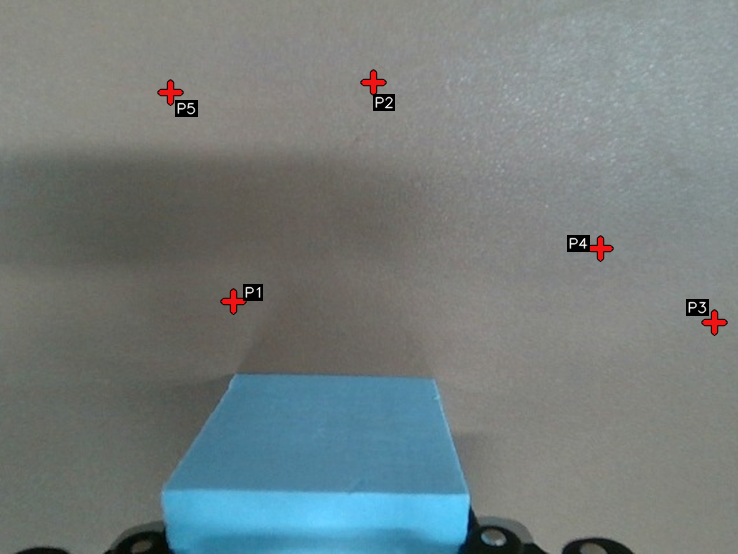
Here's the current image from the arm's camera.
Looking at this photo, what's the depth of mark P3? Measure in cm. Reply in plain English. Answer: Close to 15.3 centimeters.
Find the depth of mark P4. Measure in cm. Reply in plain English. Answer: That's 14.9 centimeters.
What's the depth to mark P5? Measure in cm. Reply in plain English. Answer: Around 14.0 centimeters.
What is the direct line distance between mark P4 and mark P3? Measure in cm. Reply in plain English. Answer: That's roughly 4.2 centimeters.
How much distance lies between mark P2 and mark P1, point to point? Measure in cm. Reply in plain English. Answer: Around 7.2 centimeters, point to point.
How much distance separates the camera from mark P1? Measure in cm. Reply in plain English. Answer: I'd say 15.3 centimeters.
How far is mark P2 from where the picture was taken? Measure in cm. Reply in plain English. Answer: The depth is 13.9 centimeters.
